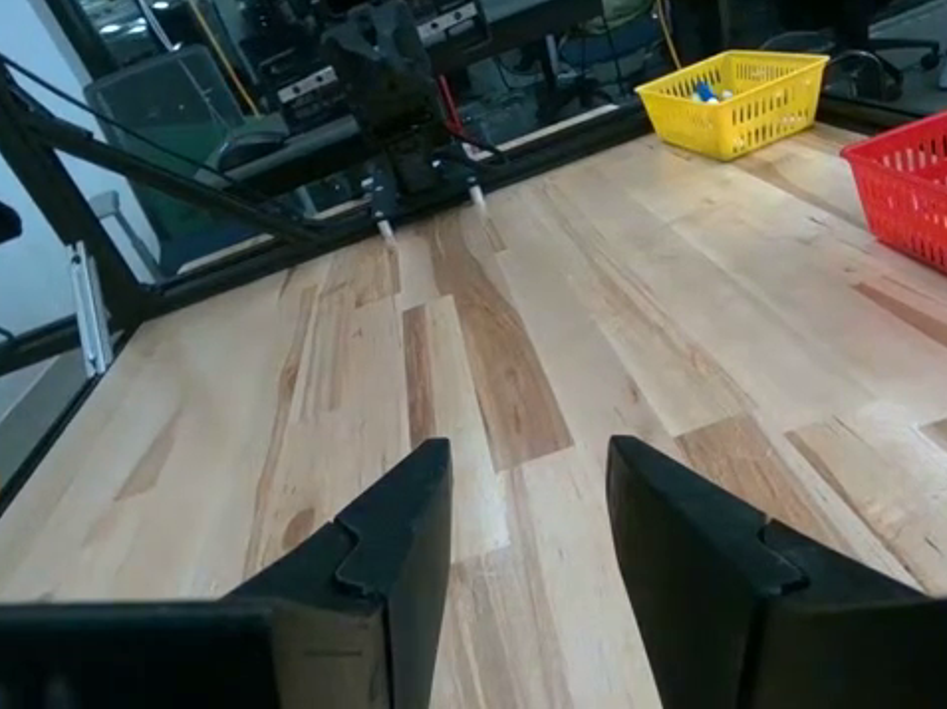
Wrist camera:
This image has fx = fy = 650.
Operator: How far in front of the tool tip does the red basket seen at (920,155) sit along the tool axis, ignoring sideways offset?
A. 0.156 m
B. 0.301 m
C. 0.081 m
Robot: B.
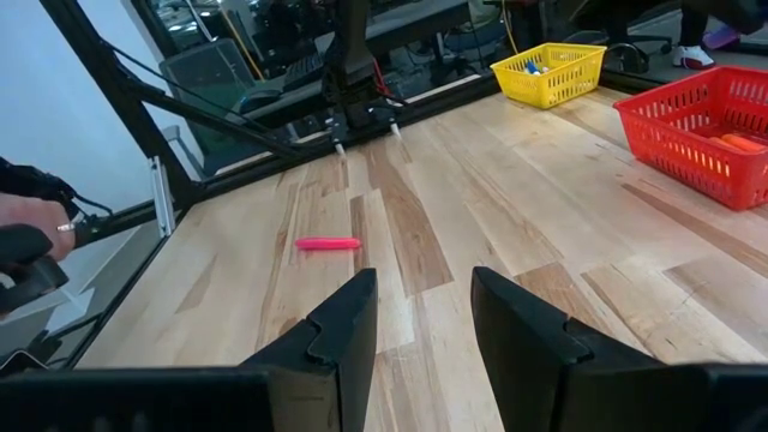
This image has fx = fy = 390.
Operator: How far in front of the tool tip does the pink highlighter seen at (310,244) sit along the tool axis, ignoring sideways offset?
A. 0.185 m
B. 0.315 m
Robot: B.
